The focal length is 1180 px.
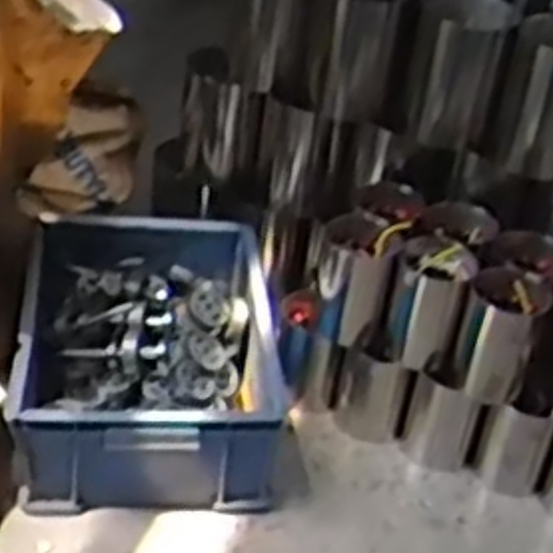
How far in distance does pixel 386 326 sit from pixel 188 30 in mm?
607

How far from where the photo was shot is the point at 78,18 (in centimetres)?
116.9

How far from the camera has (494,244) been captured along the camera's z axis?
1.331 meters

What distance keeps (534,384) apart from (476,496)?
145 millimetres

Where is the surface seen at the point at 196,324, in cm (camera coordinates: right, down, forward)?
(-9.4, 5.6, 137.8)

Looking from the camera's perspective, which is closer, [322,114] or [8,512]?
[8,512]

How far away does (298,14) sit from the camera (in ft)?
4.548

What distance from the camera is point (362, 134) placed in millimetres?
1428

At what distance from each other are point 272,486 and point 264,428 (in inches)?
3.08

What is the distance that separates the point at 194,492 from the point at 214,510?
32 mm

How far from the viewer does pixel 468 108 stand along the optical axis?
4.470ft

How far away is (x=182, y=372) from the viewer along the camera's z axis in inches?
53.22

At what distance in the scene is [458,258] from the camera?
4.291 feet

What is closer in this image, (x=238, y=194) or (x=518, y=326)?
(x=518, y=326)

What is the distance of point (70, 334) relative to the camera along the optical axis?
1.348 m

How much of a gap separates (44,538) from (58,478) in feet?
0.211

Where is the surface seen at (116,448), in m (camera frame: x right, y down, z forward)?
(-0.166, 0.179, 1.217)

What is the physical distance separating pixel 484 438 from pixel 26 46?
662mm

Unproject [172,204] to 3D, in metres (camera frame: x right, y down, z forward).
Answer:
(-0.140, -0.097, 1.589)

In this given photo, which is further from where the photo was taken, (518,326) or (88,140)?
(88,140)

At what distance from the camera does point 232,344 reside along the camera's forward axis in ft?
4.553
